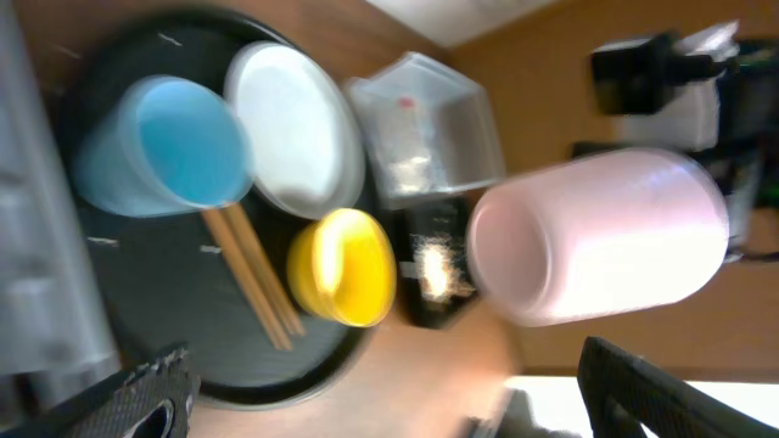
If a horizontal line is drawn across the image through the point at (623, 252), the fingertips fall below it.
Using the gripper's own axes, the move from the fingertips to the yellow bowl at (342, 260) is 55 millimetres to the left, 170 millimetres down and 317 millimetres forward.
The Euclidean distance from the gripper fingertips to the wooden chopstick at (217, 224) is 273 millimetres.
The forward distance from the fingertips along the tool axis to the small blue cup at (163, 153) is 190 millimetres.
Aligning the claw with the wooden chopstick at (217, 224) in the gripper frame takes 143 millimetres to the left and 75 millimetres down.
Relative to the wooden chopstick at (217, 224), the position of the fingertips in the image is lower.
